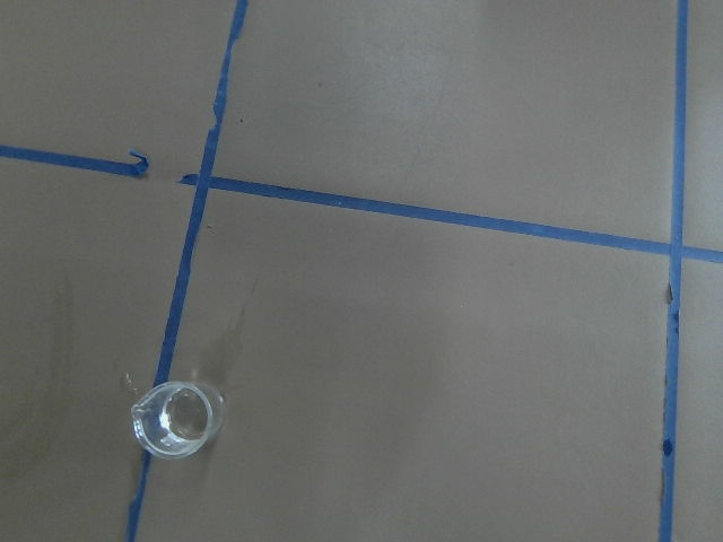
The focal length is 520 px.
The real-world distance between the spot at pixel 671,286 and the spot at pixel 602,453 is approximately 5.9 inches.
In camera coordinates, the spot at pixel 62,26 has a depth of 17.5 inches.
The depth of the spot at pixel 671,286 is 17.2 inches.
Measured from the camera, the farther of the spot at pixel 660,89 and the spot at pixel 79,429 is the spot at pixel 660,89.
